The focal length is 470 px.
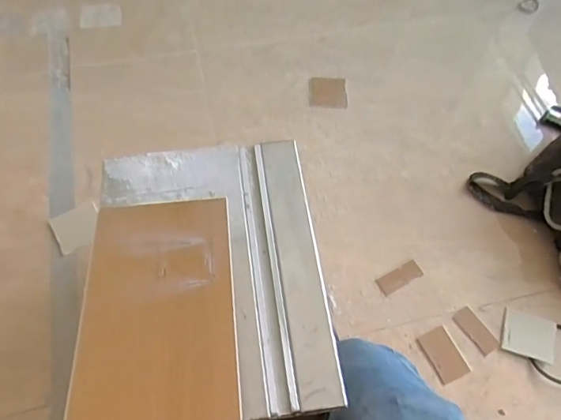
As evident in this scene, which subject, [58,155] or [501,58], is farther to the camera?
[501,58]

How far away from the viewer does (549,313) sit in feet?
2.910

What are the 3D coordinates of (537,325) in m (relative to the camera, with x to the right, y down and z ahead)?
(0.481, 0.217, 0.875)

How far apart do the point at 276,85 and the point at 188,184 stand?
0.541 metres

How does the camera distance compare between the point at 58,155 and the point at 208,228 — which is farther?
the point at 58,155

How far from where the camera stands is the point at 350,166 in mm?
1044

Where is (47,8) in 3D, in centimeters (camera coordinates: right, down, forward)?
(-61.9, -53.5, 124.0)

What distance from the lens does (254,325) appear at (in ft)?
1.960

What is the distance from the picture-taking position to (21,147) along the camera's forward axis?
1033 mm

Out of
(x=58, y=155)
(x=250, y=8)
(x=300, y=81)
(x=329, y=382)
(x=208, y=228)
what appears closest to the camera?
(x=329, y=382)

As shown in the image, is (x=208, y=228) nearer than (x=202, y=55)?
Yes

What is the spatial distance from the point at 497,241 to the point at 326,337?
0.574 meters

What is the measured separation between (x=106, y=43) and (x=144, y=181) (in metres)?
0.675

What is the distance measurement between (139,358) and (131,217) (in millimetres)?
207

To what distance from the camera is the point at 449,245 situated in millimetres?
959

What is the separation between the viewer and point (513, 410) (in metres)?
0.805

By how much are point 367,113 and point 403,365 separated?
619 millimetres

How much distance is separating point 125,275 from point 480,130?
845 mm

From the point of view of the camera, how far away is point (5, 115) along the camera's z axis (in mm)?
1082

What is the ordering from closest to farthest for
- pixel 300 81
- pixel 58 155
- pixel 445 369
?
pixel 445 369, pixel 58 155, pixel 300 81

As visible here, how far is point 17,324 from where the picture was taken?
2.839 ft

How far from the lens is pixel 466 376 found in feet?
2.737

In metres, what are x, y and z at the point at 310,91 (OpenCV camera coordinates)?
(0.074, -0.289, 1.135)
